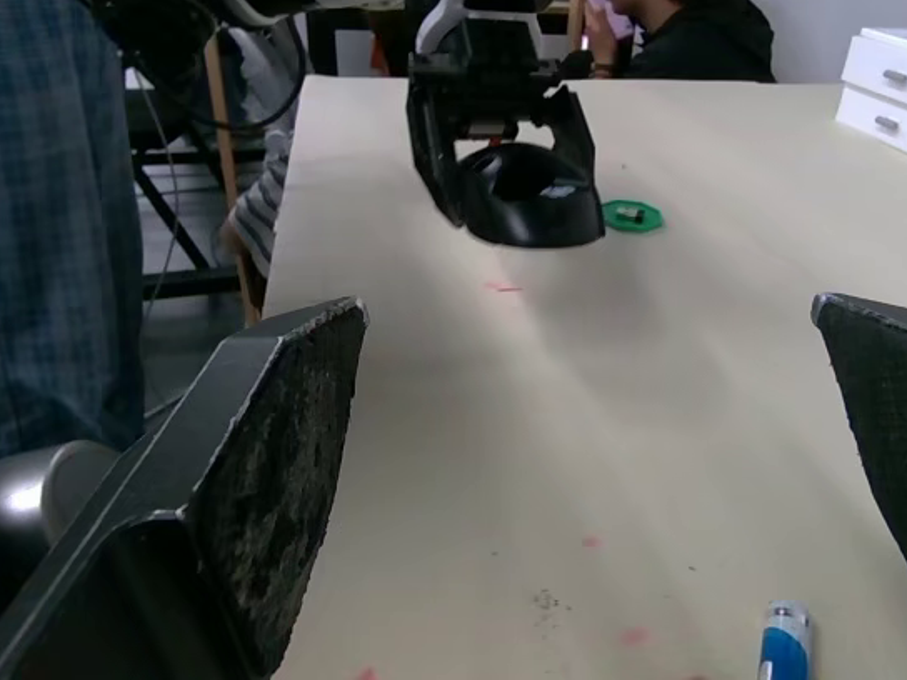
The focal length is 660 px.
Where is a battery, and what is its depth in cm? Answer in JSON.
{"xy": [782, 640], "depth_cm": 19.7}
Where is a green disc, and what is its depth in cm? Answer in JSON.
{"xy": [627, 215], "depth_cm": 46.9}
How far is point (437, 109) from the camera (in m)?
0.302
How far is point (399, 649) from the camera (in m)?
0.188
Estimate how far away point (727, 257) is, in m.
0.434
